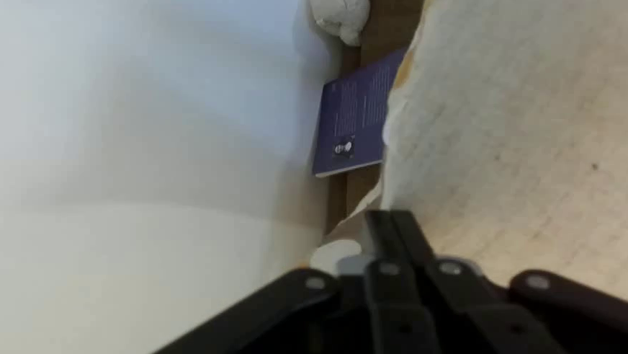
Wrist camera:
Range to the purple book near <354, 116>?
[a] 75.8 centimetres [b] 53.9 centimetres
a
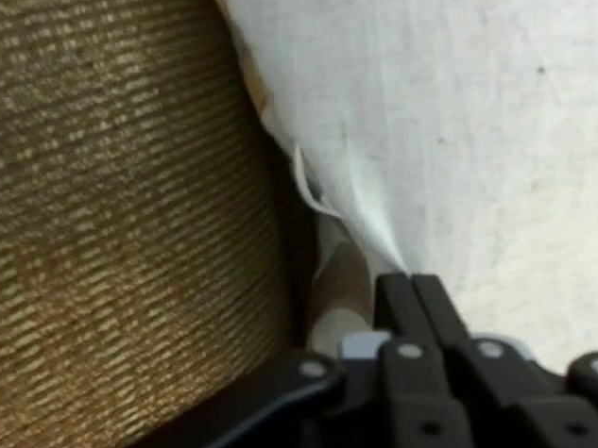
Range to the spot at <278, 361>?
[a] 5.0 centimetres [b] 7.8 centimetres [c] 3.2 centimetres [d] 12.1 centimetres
d
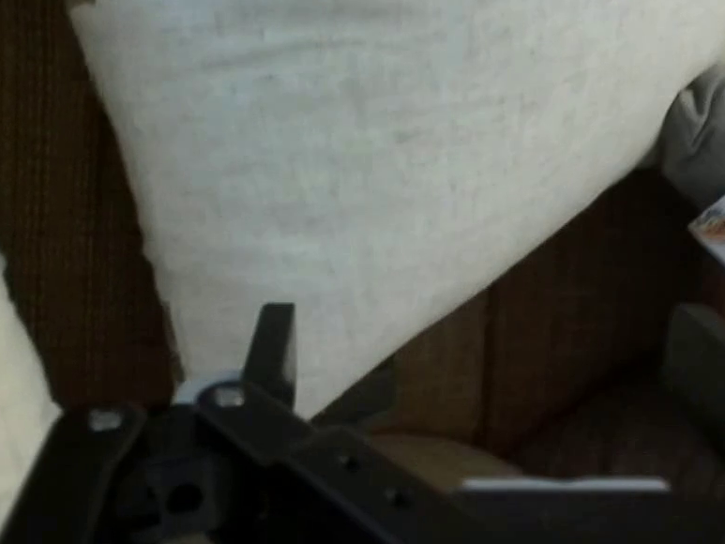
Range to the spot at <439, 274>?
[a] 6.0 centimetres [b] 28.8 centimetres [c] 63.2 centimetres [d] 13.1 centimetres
b
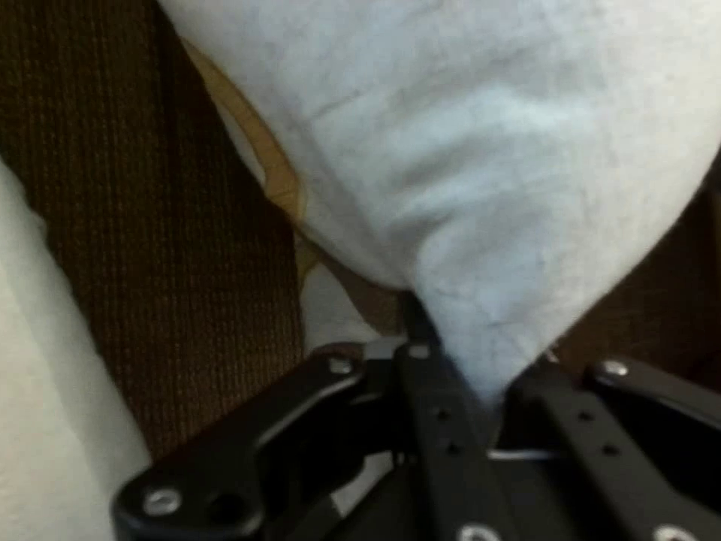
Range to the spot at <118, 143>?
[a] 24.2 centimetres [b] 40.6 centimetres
a
